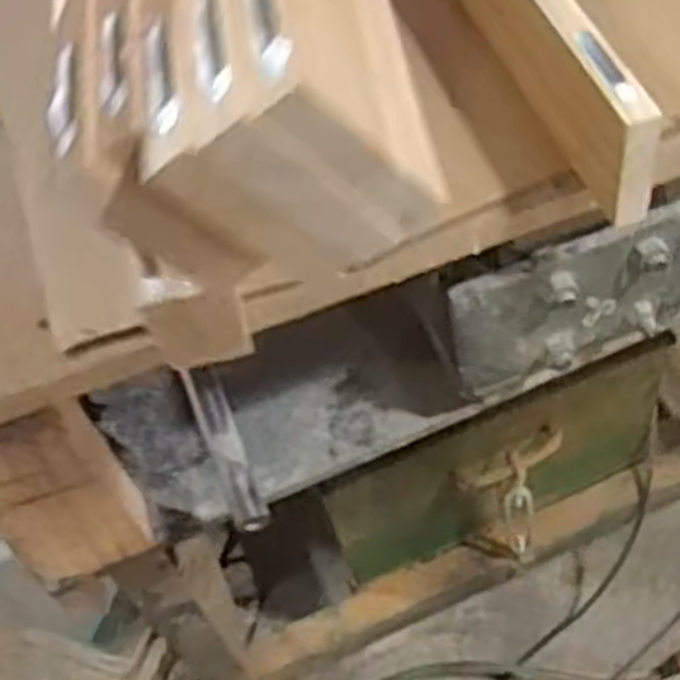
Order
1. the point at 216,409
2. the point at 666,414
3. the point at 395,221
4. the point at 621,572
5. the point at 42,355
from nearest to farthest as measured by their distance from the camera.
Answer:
the point at 395,221 → the point at 42,355 → the point at 216,409 → the point at 621,572 → the point at 666,414

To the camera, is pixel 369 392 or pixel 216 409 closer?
pixel 216 409

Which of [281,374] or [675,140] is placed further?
[281,374]

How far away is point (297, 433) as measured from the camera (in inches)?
28.41

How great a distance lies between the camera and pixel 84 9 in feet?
1.263

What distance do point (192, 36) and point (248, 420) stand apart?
44.7 cm

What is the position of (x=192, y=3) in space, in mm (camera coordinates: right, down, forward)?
(-49, -114, 348)

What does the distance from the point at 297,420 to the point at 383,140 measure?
1.388 feet

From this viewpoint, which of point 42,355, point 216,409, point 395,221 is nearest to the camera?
point 395,221

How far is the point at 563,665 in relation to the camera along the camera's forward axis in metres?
1.412

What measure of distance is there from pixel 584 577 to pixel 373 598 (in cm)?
37.6

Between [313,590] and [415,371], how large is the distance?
899mm

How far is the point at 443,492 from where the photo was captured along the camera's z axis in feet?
3.911

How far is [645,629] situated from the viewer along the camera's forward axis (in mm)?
1433

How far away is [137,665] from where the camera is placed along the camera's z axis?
1502 mm

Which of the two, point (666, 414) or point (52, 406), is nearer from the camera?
point (52, 406)

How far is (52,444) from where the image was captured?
0.565 m

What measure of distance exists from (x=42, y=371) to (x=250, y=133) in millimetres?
273

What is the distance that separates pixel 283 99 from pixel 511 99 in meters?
0.339

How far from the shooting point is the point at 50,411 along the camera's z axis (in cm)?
54.3

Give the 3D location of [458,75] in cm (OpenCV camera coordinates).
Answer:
(7.5, -16.7, 62.8)

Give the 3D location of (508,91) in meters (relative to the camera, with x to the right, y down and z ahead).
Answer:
(0.103, -0.153, 0.610)

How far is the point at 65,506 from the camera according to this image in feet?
2.026
